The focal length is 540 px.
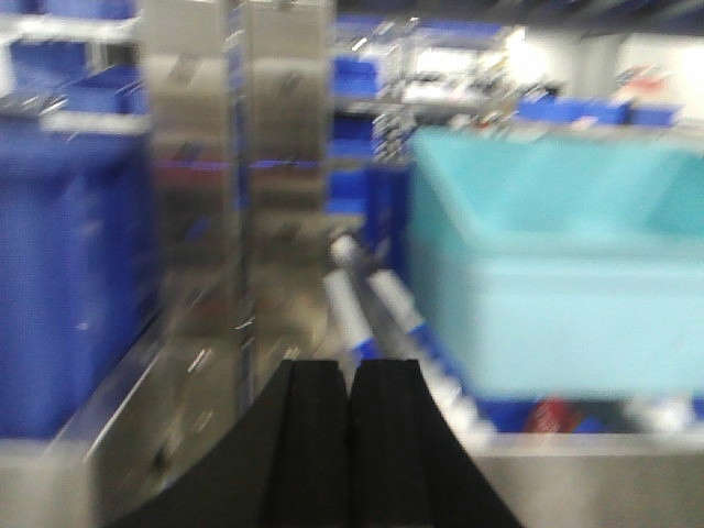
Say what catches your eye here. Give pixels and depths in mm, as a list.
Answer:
- blue bin (67,274): 304 mm

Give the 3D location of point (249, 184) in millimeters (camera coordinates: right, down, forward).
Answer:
(-55, -34, 334)

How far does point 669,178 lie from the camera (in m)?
0.622

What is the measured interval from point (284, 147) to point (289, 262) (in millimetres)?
74

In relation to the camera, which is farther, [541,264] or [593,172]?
[593,172]

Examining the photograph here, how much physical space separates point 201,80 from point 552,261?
0.841 ft

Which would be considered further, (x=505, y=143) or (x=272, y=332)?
(x=505, y=143)

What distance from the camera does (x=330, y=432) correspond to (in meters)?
0.096

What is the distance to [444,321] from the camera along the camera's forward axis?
431mm

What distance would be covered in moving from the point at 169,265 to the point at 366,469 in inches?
12.22

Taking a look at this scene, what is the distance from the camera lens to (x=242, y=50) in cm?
28.6

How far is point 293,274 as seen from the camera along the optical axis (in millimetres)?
357

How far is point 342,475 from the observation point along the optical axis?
0.282 ft

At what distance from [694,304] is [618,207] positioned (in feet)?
0.891

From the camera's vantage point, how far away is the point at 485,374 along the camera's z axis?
1.298ft

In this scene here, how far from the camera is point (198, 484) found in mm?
79

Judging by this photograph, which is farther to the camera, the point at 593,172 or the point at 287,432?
the point at 593,172

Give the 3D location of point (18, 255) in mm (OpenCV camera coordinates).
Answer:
(-163, 8, 278)
